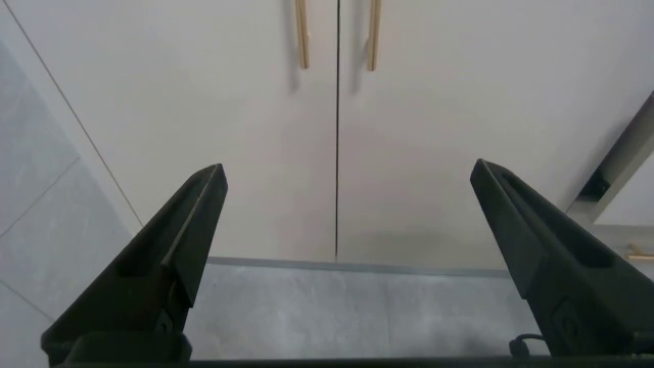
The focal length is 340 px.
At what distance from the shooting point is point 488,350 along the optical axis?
2.166 ft

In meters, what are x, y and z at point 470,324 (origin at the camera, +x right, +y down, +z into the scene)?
(0.307, 0.290, 0.693)

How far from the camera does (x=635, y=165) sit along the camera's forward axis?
44.3 cm

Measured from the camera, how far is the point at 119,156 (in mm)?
508

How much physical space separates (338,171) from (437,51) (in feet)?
0.717

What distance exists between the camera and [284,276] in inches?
30.19

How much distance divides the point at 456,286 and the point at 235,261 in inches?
20.39

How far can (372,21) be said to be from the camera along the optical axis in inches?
13.72

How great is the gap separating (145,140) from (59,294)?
277 millimetres

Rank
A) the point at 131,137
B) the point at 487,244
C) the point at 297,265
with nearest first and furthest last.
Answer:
the point at 131,137
the point at 487,244
the point at 297,265

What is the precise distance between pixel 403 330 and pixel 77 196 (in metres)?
0.649

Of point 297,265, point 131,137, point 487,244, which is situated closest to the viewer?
point 131,137

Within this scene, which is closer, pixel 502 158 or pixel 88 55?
pixel 88 55

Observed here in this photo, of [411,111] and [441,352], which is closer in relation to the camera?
[411,111]

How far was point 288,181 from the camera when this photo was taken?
21.02 inches

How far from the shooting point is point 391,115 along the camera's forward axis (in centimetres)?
44.4

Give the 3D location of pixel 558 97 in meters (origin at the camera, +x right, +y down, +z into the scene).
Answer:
(0.299, -0.117, 0.418)

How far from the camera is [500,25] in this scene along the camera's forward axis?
1.181 ft

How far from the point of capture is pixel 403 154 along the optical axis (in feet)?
1.605

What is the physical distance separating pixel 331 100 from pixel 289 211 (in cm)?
22.6

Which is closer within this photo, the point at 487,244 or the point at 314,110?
the point at 314,110

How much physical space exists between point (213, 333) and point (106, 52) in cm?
54.1

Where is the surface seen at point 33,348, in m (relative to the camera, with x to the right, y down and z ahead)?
(-0.420, 0.229, 0.463)
